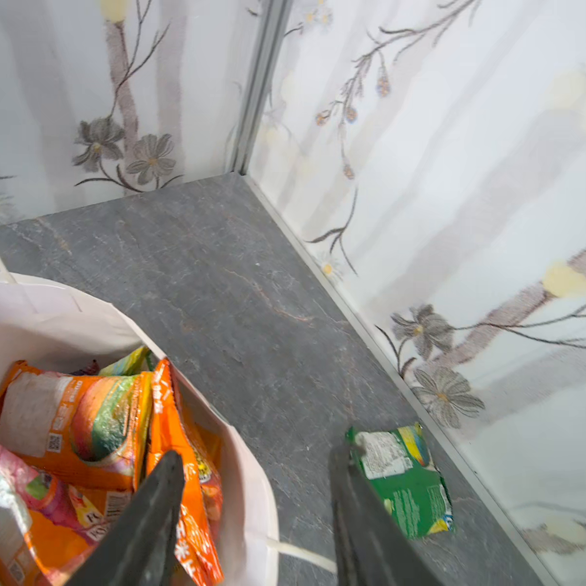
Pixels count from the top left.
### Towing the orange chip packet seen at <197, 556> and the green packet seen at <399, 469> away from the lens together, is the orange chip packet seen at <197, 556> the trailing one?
yes

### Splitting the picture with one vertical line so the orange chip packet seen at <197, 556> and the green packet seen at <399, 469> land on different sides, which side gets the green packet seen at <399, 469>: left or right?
right

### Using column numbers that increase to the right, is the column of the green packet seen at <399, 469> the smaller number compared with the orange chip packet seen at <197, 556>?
no

